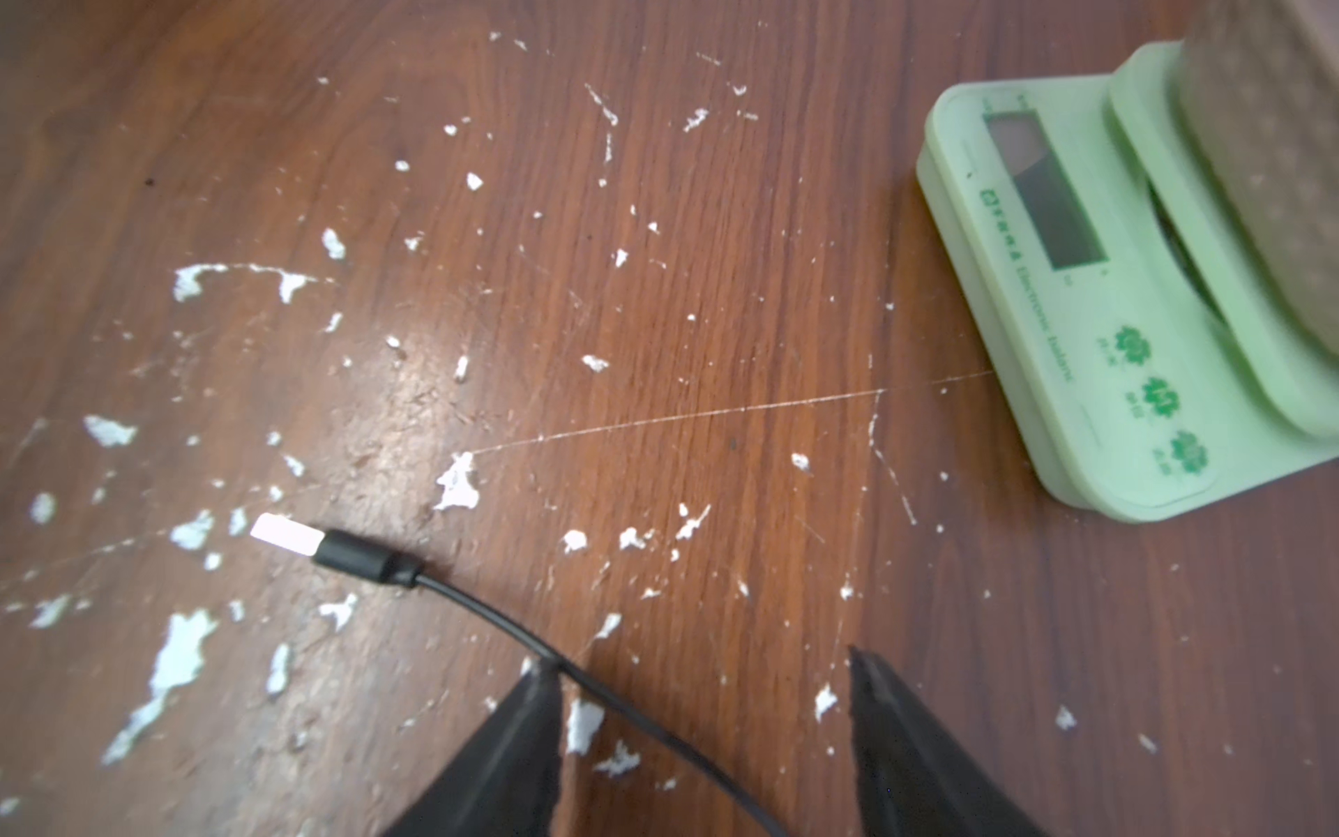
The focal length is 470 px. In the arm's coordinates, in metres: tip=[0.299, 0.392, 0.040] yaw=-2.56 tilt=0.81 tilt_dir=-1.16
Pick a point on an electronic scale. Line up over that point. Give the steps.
Electronic scale: at (1101, 290)
Where the gripper would land: (682, 675)
Error right in the image ≈ 0.116 m
Error up in the image ≈ 0.094 m
Image right, in the arm's axes = (cos(yaw), sin(yaw)) = (cos(-2.56), sin(-2.56)) = (-0.836, -0.549)
Image up, in the arm's axes = (-sin(yaw), cos(yaw)) = (0.549, -0.836)
Move = error right · image right + error up · image up = 0.116 · (-0.836, -0.549) + 0.094 · (0.549, -0.836) = (-0.045, -0.142) m
Goal = tip + move = (0.299, 0.392) + (-0.045, -0.142) = (0.254, 0.250) m
Length of the move = √((-0.045)² + (-0.142)²) = 0.149 m
Lined up before moving (within 0.02 m)? 0.149 ≥ 0.02, so no
